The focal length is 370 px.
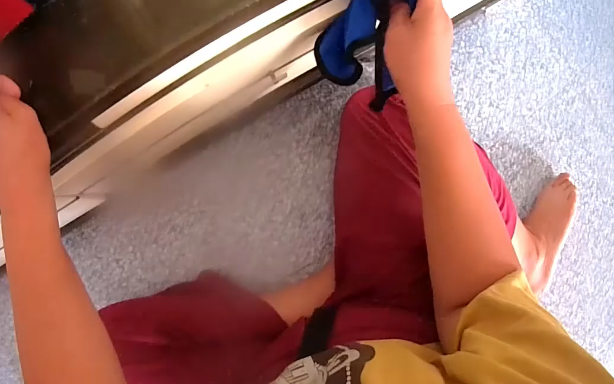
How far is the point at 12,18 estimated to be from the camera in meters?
0.239

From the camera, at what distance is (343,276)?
519 millimetres

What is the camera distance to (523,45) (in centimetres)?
66.8

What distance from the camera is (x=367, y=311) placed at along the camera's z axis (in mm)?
451

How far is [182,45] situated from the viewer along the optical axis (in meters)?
0.271

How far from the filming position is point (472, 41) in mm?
655

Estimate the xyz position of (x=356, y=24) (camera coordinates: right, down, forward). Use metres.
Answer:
(0.056, -0.161, 0.330)

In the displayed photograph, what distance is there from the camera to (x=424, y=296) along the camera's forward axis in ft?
1.484

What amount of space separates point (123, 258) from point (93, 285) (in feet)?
0.294

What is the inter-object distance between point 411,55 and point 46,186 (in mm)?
336

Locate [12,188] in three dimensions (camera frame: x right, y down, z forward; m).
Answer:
(-0.231, -0.002, 0.221)

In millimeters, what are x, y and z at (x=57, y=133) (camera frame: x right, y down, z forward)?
(-228, -56, 278)

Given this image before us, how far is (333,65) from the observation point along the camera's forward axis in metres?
0.377

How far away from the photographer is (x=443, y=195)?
324 mm
